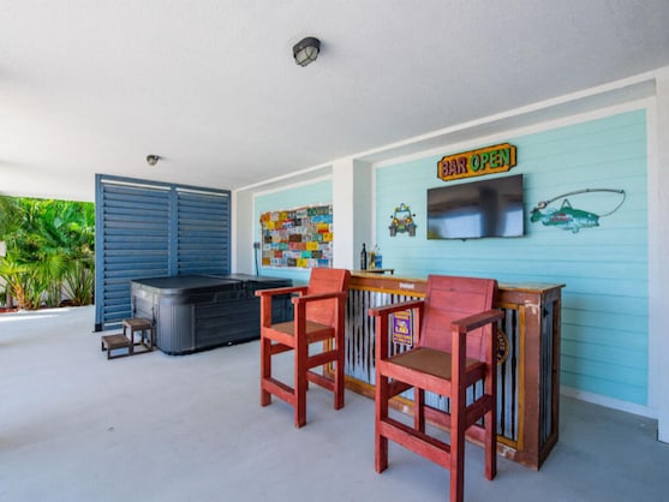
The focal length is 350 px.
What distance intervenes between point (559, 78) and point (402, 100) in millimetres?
1087

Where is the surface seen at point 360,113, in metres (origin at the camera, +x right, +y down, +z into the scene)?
(0.23, -1.23, 3.11)

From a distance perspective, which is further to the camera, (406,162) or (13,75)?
(406,162)

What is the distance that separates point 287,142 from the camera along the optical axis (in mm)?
3897

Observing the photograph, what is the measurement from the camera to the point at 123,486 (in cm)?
180

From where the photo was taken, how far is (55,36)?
192cm

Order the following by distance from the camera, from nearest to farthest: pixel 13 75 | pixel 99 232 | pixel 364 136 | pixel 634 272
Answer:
pixel 13 75 → pixel 634 272 → pixel 364 136 → pixel 99 232

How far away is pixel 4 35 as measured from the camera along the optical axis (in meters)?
1.89

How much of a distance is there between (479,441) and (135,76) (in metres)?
3.35

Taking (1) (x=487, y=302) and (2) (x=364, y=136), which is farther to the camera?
(2) (x=364, y=136)

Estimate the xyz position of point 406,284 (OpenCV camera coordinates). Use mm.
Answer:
(546, 251, 2664)

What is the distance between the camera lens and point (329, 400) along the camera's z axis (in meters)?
2.89

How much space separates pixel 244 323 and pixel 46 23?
3627mm

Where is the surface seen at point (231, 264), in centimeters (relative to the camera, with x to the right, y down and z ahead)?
(-204, 27, 679)

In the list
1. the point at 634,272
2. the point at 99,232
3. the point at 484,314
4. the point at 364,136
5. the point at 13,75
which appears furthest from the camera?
the point at 99,232

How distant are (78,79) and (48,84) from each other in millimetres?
275

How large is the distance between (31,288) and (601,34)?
959 centimetres

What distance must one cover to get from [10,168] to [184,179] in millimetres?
2354

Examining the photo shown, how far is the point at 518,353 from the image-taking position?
209 centimetres

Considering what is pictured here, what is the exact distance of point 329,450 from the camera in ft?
7.08

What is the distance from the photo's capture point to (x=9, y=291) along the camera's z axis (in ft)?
23.2

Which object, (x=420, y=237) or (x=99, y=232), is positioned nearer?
(x=420, y=237)

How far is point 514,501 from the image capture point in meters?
1.74
